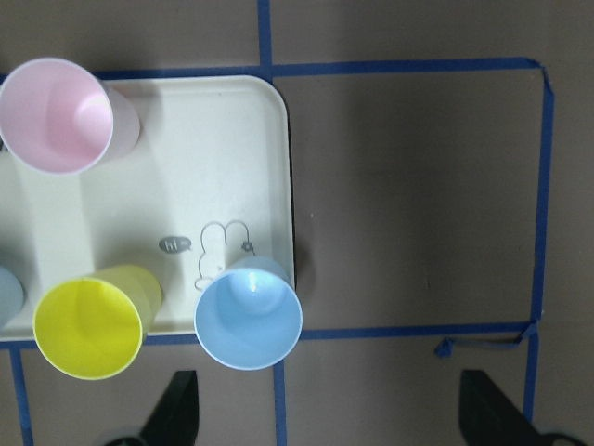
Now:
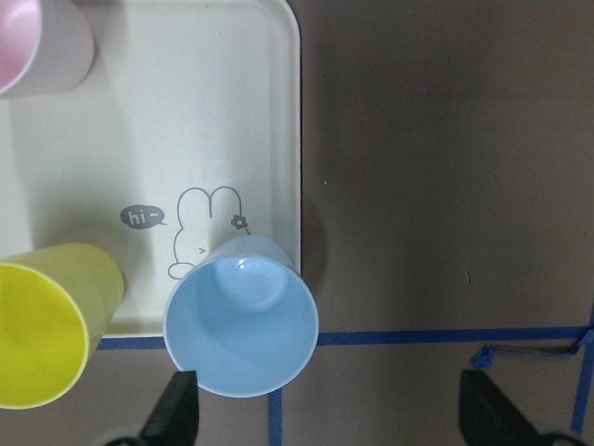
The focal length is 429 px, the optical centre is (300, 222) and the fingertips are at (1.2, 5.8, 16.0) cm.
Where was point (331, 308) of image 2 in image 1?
[320, 310]
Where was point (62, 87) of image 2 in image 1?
[119, 155]
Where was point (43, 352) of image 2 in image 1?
[108, 341]
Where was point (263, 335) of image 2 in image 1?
[267, 329]
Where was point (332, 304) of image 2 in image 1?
[321, 308]
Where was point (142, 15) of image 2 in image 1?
[174, 102]
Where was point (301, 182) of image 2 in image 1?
[292, 216]
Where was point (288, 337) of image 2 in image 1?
[285, 328]
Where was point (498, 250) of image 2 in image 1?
[450, 262]
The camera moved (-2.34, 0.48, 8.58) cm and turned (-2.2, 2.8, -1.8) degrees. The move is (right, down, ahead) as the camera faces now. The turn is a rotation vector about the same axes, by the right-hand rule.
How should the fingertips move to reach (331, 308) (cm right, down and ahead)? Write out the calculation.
In image 1: (320, 310)
Lens distortion: small
Corrected for the turn = (320, 310) rotated by (2.2, -2.8, 1.8) degrees = (296, 293)
Parallax in x = 296 - 331 = -35 px
Pixels from centre = 296 - 300 = -4 px
Depth = (focal length * move right - pixels from centre * move ahead) / parallax = (429 * (-2.34) - (-4) * 8.58) / (-35) = (-1003.86 - (-34.32)) / (-35) = -969.54 / (-35) = 27.7 cm
Right of the camera = (x - centre x) * depth / focal length = (331 - 300) * 27.7 / 429 = 2.0 cm
Down from the camera = (y - centre y) * depth / focal length = (308 - 222) * 27.7 / 429 = 5.6 cm
From the fingertips = (right, down, depth) - fingertips = (2.0, 5.6, 27.7) - (1.2, 5.8, 16.0) = (0.8, -0.2, 11.7) cm
Would the fingertips close on that exact spot? no
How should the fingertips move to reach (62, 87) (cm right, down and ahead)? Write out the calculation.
In image 1: (119, 155)
Lens distortion: small
Corrected for the turn = (119, 155) rotated by (2.2, -2.8, 1.8) degrees = (95, 130)
Parallax in y = 130 - 87 = 43 px
Pixels from centre = 130 - 222 = -92 px
Depth = (focal length * move down - pixels from centre * move ahead) / parallax = (429 * 0.48 - (-92) * 8.58) / 43 = (205.92 - (-789.36)) / 43 = 995.28 / 43 = 23.1 cm
Right of the camera = (x - centre x) * depth / focal length = (62 - 300) * 23.1 / 429 = -12.8 cm
Down from the camera = (y - centre y) * depth / focal length = (87 - 222) * 23.1 / 429 = -7.3 cm
From the fingertips = (right, down, depth) - fingertips = (-12.8, -7.3, 23.1) - (1.2, 5.8, 16.0) = (-14.0, -13.1, 7.1) cm
Would the fingertips close on that exact spot? no
